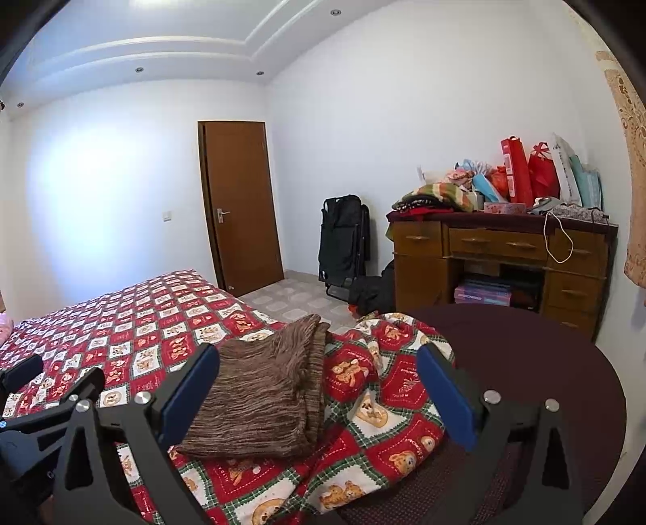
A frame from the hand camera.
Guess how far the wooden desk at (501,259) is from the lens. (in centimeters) 81.1 centimeters
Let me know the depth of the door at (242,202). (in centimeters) 253.8 centimeters
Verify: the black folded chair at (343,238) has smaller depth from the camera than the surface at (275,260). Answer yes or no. yes
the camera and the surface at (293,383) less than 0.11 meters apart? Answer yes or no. no
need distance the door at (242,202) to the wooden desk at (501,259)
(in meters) 2.439 meters
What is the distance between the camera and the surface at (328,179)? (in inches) 84.0 inches
